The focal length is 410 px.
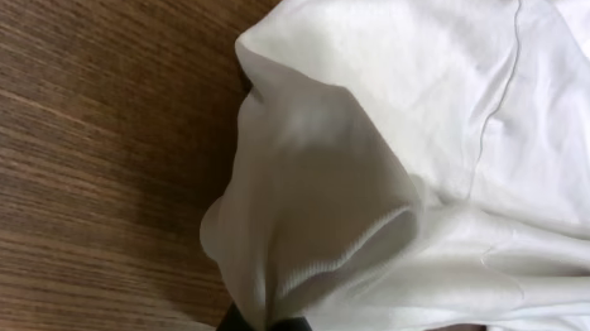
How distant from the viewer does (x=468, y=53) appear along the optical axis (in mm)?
150

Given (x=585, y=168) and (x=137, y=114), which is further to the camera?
(x=585, y=168)

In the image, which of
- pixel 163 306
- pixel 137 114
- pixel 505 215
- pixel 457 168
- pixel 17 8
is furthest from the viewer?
pixel 505 215

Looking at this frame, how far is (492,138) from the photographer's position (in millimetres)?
175

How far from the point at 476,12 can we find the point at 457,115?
1.49 inches

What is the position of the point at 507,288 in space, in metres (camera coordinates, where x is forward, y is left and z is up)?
(0.206, -0.103, -0.060)

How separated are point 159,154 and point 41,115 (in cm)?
3.1

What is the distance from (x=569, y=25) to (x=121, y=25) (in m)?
0.165

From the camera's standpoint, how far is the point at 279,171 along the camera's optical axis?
105 mm

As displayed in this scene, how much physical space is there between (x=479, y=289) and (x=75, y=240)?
174 mm

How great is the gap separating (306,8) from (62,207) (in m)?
0.088

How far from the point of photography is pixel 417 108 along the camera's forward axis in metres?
0.151

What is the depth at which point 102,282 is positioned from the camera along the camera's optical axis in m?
0.121

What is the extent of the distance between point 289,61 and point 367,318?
113 millimetres

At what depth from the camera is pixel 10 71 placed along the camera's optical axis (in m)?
0.091

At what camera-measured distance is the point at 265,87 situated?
4.51 inches

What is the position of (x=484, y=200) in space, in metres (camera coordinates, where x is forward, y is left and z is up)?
(0.188, -0.084, -0.015)

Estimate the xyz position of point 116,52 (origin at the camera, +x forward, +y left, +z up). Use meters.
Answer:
(0.100, 0.045, 0.029)

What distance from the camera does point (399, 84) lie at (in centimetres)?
14.3

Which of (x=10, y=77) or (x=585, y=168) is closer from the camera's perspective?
(x=10, y=77)

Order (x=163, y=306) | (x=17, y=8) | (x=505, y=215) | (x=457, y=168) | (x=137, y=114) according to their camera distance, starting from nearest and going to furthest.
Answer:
(x=17, y=8) < (x=137, y=114) < (x=163, y=306) < (x=457, y=168) < (x=505, y=215)

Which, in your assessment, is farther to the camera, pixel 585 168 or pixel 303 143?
pixel 585 168

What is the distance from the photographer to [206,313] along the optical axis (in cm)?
14.4
